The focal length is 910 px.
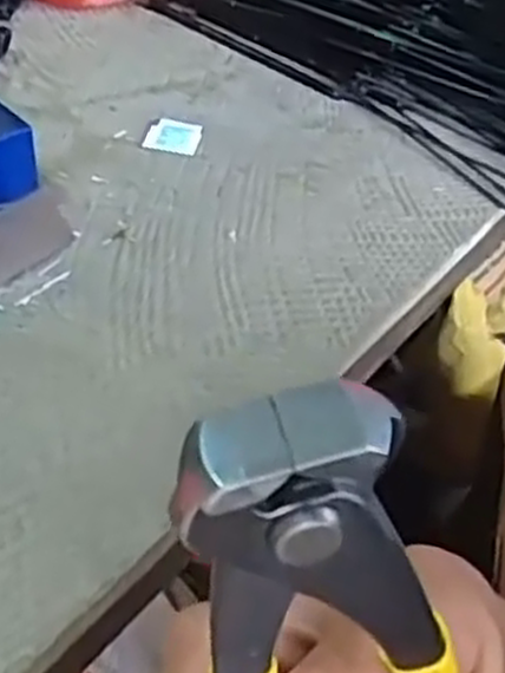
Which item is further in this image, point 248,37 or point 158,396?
point 248,37

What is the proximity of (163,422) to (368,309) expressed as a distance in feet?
0.434

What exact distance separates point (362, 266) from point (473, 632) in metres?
0.340

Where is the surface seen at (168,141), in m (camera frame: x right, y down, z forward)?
(-0.058, -0.135, 0.615)

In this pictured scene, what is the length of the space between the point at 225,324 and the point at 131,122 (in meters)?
0.221

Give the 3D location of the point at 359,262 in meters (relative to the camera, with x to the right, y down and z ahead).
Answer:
(0.061, -0.043, 0.522)

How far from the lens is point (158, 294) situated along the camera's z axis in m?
0.499

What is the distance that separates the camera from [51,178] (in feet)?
1.908

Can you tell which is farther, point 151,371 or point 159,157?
point 159,157

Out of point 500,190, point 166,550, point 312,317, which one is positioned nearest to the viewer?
point 166,550

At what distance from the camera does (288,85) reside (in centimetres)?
67.5

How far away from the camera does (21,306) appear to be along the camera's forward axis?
49.0cm

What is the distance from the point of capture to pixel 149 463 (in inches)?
16.41

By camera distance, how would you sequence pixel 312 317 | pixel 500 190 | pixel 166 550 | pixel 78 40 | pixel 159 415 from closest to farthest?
pixel 166 550, pixel 159 415, pixel 312 317, pixel 500 190, pixel 78 40

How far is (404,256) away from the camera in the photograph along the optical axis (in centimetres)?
52.9

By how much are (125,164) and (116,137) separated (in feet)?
0.121

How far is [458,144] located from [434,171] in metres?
0.040

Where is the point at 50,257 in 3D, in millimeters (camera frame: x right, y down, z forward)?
(-116, -45, 518)

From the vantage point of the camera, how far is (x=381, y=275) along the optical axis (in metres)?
0.514

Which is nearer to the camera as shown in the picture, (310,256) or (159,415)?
(159,415)

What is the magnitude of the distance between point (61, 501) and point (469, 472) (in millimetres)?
1019

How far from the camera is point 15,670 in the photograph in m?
0.350

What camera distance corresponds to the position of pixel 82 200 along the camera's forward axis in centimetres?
56.9
